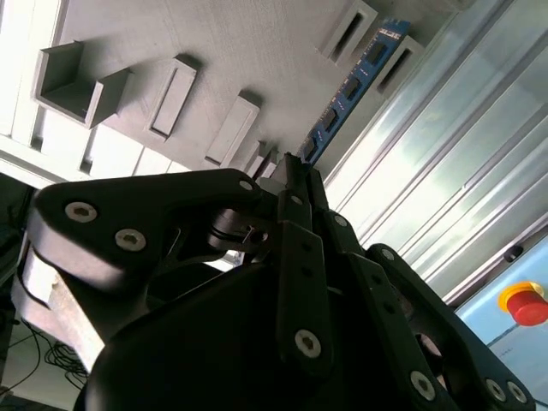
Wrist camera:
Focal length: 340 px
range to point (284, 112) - 0.242 m.
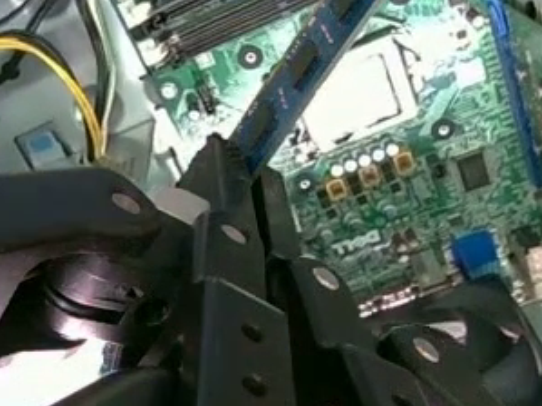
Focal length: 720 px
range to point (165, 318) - 0.115 m.
